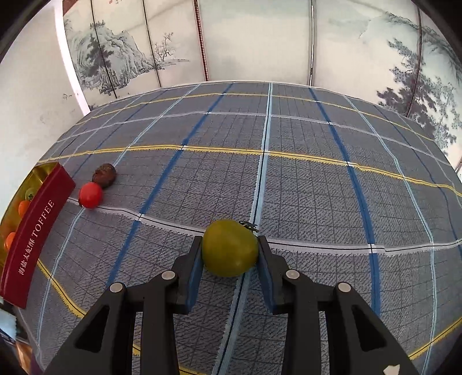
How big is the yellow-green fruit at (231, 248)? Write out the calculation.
Actual size ~ 3.1 cm
Endpoints: (202, 248), (257, 248)
Size in pixels = 257 - 202 = 55 px
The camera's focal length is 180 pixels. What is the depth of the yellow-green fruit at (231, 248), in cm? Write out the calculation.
Distance = focal length * actual size / size in pixels = 180 * 3.1 / 55 = 10.1 cm
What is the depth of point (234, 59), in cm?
62.9
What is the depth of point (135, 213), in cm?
15.5
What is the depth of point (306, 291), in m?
0.061
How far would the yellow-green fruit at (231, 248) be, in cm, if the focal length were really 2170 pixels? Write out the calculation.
Distance = focal length * actual size / size in pixels = 2170 * 3.1 / 55 = 122.3 cm
